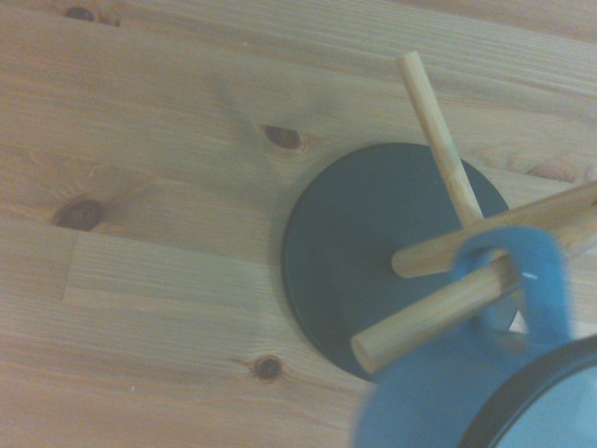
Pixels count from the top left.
The real-world distance between the surface at (561, 34) and the surface at (118, 301) is approximately 14.1 inches.
The camera sees the surface at (404, 146) at a depth of 14.7 inches.
The camera depth at the surface at (395, 161) is 14.7 inches.
In camera coordinates, the surface at (118, 301) has a depth of 14.0 inches.
From where the picture was taken, the surface at (561, 34) is about 16.1 inches away.
From the surface at (445, 13) to the surface at (404, 146) it is 4.2 inches.
